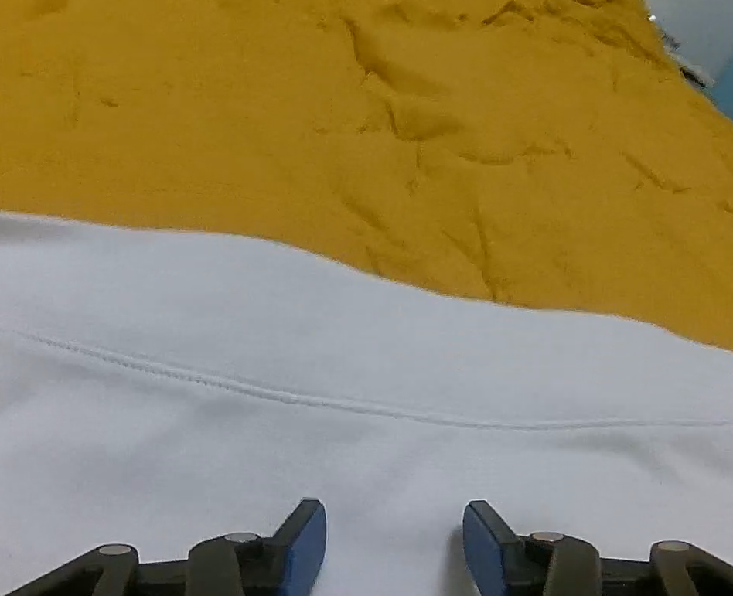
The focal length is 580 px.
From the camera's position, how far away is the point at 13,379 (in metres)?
0.140

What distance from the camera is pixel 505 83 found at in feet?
1.451

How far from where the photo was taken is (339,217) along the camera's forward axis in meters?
0.249

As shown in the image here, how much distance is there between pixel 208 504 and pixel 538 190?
0.860 ft

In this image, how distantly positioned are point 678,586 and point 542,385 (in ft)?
0.395

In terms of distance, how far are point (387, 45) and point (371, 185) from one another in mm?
201

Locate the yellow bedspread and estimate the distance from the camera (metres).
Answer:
(236,93), 0.307 metres

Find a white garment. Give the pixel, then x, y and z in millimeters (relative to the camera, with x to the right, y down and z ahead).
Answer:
(236, 432), at (-35, 35, 148)

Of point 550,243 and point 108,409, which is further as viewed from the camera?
point 550,243

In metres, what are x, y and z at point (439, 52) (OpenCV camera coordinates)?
(0.058, -0.206, 0.445)

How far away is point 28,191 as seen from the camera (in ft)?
0.671

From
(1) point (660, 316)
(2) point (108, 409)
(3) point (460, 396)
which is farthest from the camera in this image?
(1) point (660, 316)

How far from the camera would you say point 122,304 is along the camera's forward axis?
0.547 feet

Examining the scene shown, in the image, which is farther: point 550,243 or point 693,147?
point 693,147

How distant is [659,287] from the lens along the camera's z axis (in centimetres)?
29.3

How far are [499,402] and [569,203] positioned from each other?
185 millimetres

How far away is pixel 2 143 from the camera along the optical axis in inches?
8.72

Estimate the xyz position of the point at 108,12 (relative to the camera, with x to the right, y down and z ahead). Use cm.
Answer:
(-19.0, -21.7, 35.8)

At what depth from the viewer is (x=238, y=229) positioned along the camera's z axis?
0.224 metres
